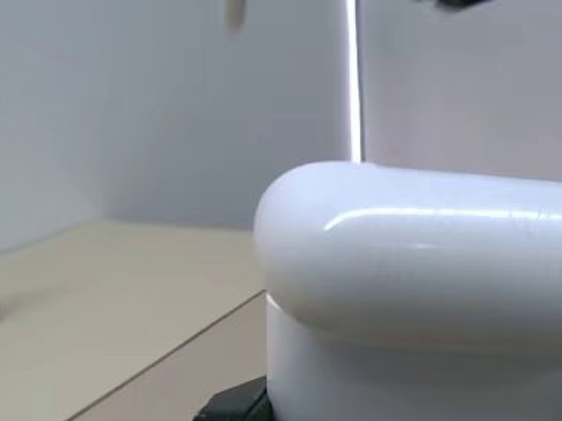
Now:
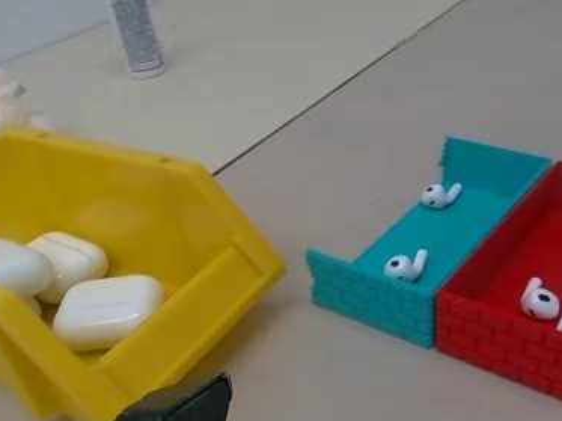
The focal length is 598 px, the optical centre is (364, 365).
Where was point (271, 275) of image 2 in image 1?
out of view
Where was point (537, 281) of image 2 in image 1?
out of view
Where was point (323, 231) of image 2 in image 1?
out of view
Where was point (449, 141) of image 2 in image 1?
out of view
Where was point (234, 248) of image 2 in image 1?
out of view
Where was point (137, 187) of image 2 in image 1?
out of view
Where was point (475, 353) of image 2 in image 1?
out of view
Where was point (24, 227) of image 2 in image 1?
out of view
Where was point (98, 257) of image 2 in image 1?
out of view
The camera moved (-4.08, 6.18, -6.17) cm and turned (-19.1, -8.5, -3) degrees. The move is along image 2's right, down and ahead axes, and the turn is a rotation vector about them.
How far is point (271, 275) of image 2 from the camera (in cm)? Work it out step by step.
Match in image 1: out of view, so can't triangulate
Estimated depth ≈ 27.7 cm
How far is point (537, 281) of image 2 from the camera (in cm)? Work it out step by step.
Match in image 1: out of view, so can't triangulate
Estimated depth ≈ 28.8 cm
